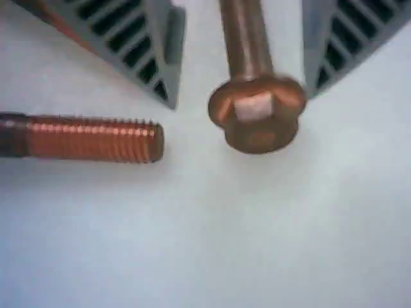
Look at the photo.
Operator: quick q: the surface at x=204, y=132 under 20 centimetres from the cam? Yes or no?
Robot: yes
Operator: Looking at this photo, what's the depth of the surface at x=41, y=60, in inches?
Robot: 5.4
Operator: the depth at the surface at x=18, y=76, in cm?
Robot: 14.0
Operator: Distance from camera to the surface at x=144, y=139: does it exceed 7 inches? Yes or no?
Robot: no
